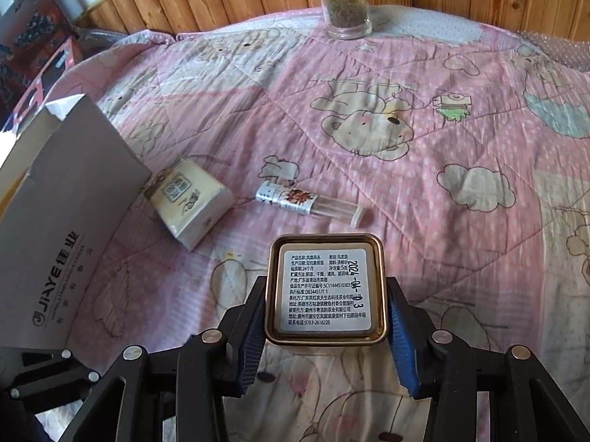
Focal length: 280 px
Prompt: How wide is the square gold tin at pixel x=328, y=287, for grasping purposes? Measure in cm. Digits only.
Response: 4.7

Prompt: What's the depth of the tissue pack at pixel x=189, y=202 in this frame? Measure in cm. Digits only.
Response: 19.4

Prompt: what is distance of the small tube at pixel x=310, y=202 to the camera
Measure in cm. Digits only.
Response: 19.6

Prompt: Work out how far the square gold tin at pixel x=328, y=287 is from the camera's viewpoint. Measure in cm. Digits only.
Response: 10.5

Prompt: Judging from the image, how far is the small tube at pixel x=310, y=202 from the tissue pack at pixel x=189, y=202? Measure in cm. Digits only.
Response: 9.3

